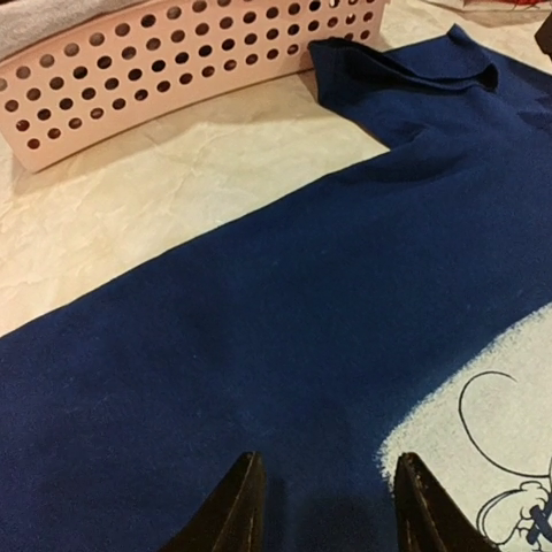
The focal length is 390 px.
Query: Which side of the image, right or left, is nearer to the pink basket at (145, 60)?
a: left
b: right
Result: a
Query: Which half of the photo should I crop off to keep the part of the pink basket at (145, 60), left or right?
a: right
b: left
Result: a
